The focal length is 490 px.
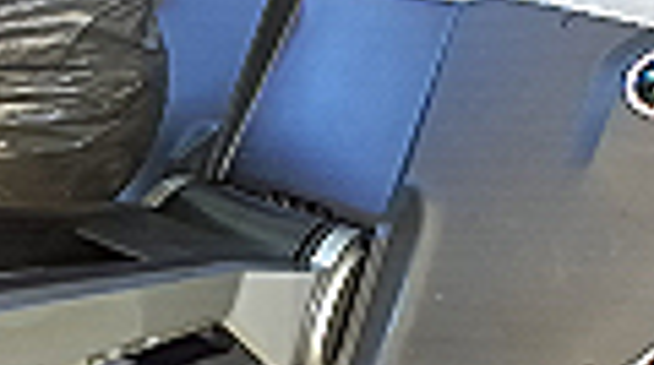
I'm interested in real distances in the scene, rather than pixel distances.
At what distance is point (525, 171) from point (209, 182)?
27.7 centimetres

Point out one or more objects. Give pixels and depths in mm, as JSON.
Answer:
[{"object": "bag", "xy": [29, 68], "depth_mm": 275}]

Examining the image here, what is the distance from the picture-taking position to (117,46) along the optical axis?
29.7 cm

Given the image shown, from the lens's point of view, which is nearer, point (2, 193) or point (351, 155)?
point (2, 193)

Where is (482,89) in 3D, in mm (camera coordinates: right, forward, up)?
(134, 418, 80)

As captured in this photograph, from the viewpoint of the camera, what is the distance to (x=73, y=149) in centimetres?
30.9

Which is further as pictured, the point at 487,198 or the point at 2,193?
the point at 487,198

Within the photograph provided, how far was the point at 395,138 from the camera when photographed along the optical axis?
1.514 feet

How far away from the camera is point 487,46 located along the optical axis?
42.5cm

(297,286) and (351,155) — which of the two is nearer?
(297,286)

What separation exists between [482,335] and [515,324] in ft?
0.087

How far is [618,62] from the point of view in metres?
0.382

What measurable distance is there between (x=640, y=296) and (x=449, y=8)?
30.9cm

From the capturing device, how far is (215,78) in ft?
1.686

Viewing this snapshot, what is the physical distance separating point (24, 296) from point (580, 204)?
36.2cm

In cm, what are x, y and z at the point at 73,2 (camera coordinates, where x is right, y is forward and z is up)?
(-13.4, 27.7, 9.6)

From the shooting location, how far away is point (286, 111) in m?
0.509

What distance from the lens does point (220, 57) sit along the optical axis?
0.518 m
